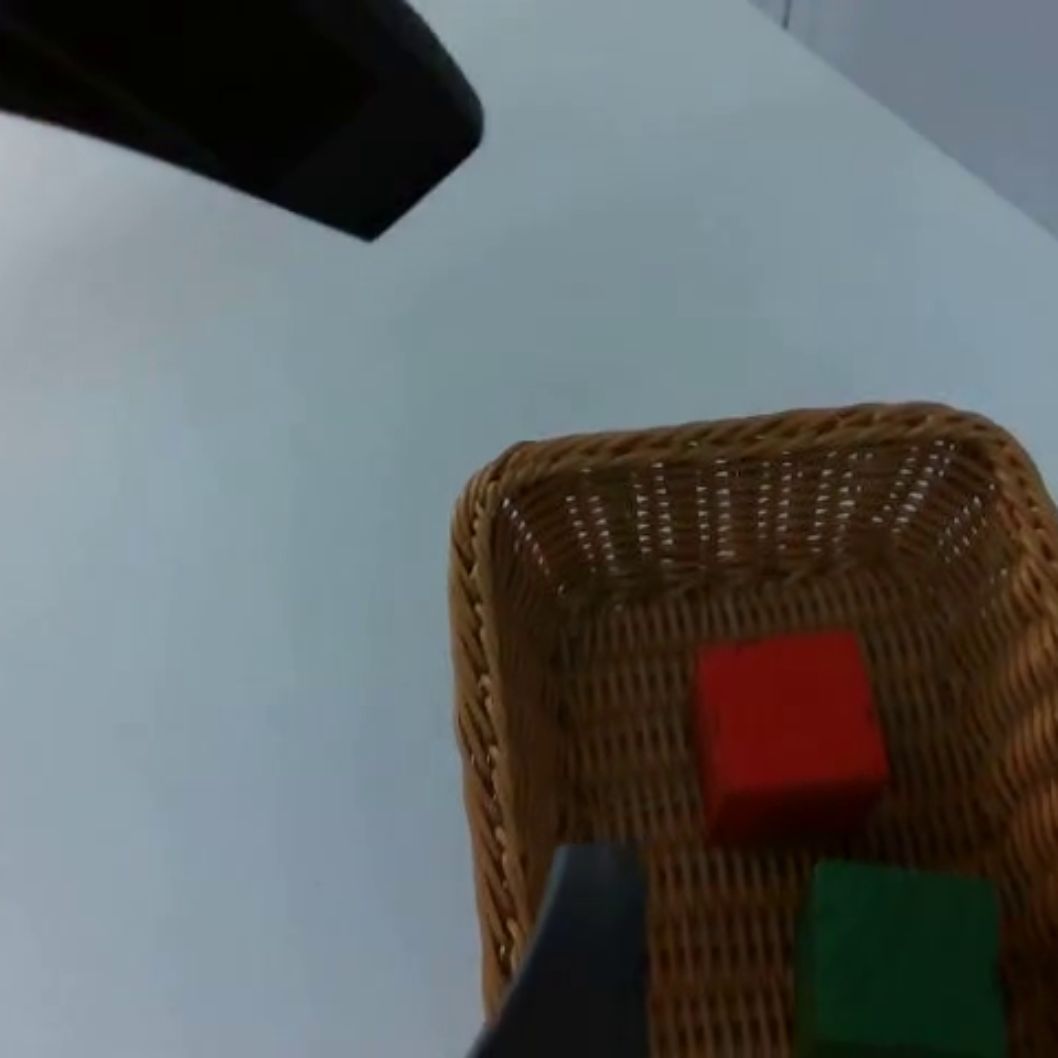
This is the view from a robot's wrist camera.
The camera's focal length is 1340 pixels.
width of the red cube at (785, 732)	5.4 centimeters
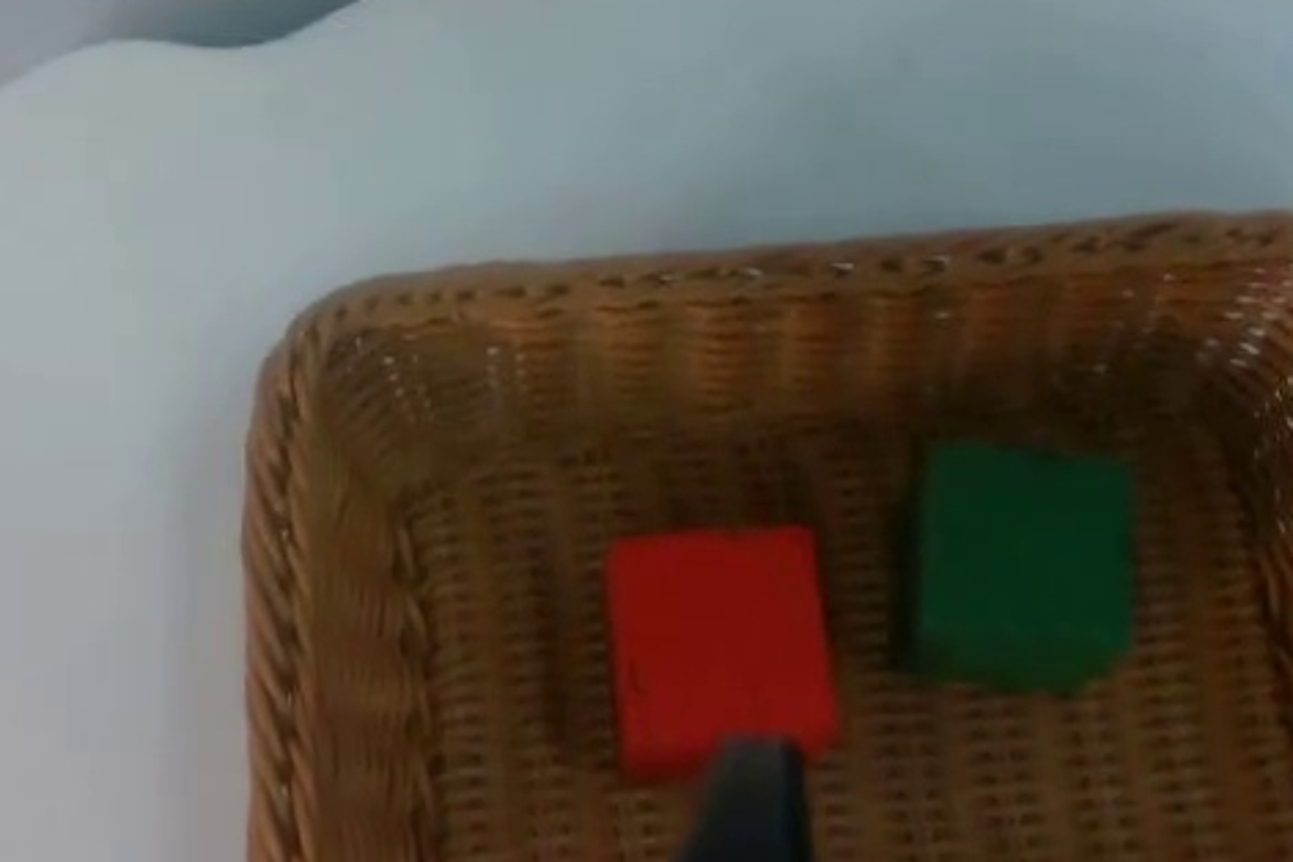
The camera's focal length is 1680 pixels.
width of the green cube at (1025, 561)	5.2 centimeters
